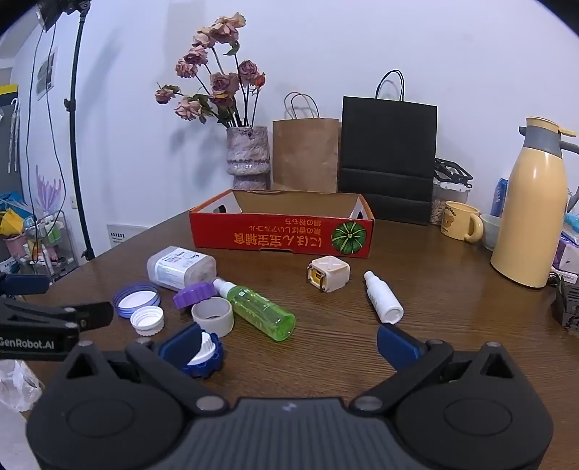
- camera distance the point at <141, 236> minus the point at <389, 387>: 50 centimetres
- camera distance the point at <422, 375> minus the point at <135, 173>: -96 centimetres
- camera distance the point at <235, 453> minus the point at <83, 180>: -111 centimetres
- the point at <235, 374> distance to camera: 23 centimetres
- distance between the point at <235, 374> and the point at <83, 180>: 157 centimetres
